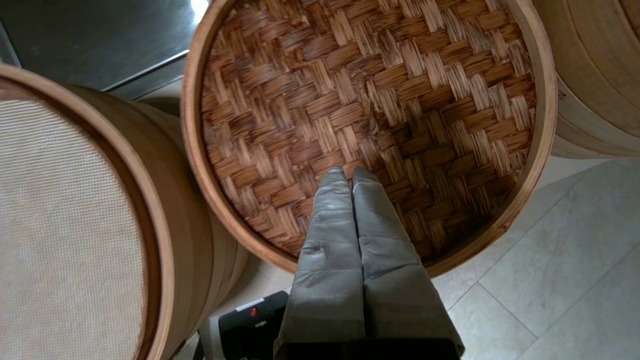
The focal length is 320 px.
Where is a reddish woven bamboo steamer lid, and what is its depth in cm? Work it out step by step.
Pixel: (401, 88)
Edges: (185, 137), (552, 137)
Size in pixels = 552 − 185 = 367 px
True size ≈ 25.8 cm
Depth = focal length × true size / size in pixels = 320 × 25.8 / 367 = 22.5 cm
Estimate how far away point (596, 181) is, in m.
1.08
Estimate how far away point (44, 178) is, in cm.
22.4
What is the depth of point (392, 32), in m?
0.22
